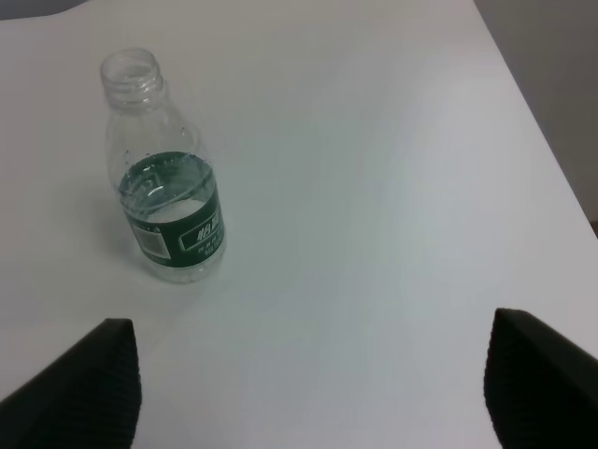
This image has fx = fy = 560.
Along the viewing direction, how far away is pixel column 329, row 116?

The camera is 48.9 cm from pixel column 329, row 116.

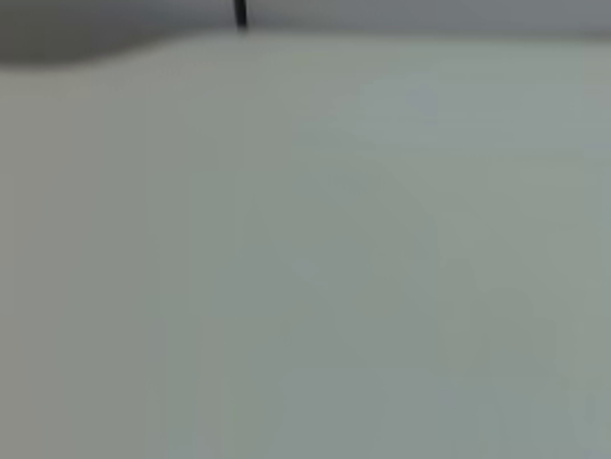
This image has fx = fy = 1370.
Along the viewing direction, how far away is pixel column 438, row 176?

The camera is 38.1 cm from pixel column 438, row 176.

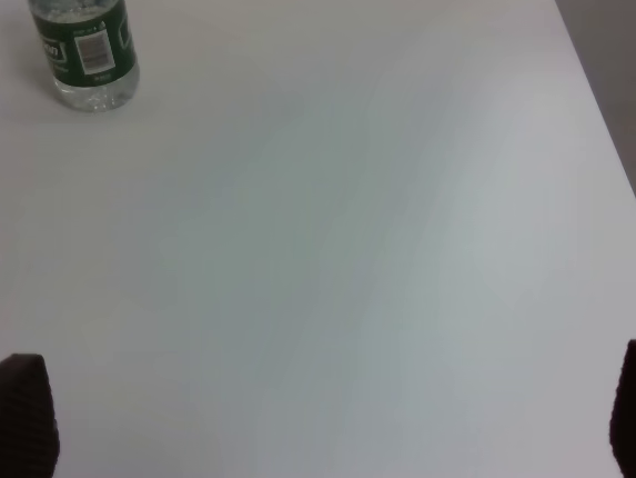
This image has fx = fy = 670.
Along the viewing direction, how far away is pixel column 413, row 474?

The camera is 33.2 cm from pixel column 413, row 474.

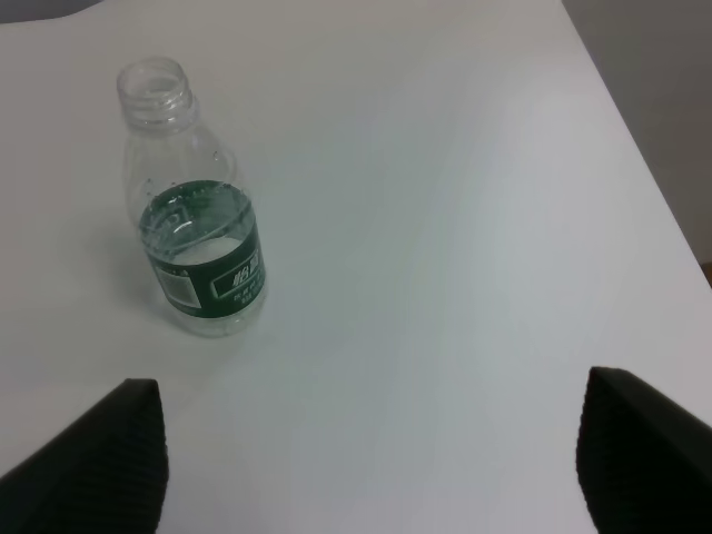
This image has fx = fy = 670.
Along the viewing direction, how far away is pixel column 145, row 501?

The camera is 10.8 cm from pixel column 145, row 501.

